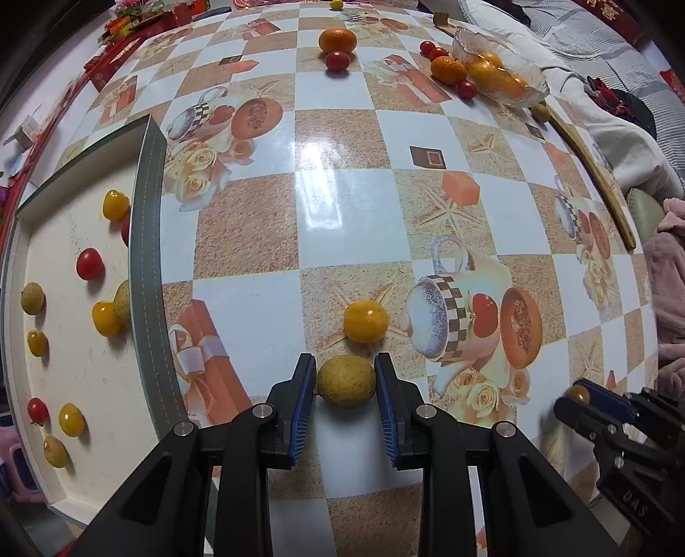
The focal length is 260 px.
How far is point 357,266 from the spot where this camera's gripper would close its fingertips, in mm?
52

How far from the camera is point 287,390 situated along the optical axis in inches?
3.65

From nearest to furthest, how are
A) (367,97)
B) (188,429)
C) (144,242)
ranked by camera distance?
(188,429)
(144,242)
(367,97)

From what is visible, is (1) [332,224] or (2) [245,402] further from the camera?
(1) [332,224]

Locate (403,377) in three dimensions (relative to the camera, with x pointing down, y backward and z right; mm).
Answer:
(45, -134, 31)

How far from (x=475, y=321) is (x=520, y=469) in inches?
4.07

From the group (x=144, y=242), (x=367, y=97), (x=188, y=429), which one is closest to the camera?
(x=188, y=429)

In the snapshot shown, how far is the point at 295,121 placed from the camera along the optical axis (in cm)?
16.5

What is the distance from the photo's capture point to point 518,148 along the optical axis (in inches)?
7.18

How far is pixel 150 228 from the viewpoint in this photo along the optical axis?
0.410 ft

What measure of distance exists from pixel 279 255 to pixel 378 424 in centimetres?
10.6

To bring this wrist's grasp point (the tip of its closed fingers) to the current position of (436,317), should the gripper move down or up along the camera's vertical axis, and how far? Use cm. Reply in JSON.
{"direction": "up", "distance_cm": 2.1}

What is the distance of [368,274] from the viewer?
0.144 meters

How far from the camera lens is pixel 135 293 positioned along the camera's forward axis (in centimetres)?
10.0

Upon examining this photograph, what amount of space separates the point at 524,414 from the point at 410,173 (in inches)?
7.12

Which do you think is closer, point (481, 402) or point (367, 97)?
point (481, 402)

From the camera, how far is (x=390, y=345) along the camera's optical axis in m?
0.137

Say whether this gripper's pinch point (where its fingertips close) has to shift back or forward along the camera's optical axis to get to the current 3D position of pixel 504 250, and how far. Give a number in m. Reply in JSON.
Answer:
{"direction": "forward", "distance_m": 0.025}

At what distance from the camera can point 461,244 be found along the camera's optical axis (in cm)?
15.3

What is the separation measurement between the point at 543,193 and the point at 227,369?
0.900 ft

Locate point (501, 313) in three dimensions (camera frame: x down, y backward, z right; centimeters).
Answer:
(1.3, -14.6, 9.9)

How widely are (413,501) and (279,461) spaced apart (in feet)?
0.361

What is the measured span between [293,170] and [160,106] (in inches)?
7.31

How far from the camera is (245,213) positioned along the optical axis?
146 mm

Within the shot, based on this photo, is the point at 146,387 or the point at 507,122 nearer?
the point at 146,387

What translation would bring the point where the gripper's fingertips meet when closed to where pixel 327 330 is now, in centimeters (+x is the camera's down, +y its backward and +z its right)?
(-1.5, -0.5, -0.9)

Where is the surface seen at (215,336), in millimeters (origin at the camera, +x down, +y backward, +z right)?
(24, -130, -71)
